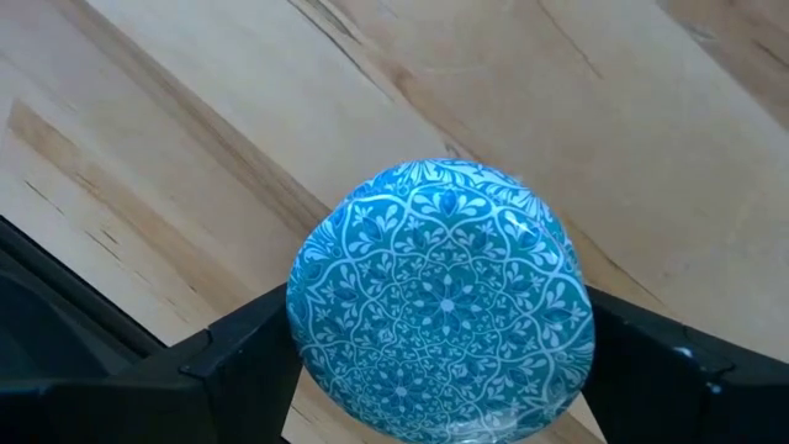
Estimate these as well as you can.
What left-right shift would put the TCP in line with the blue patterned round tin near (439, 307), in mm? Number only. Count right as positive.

-3

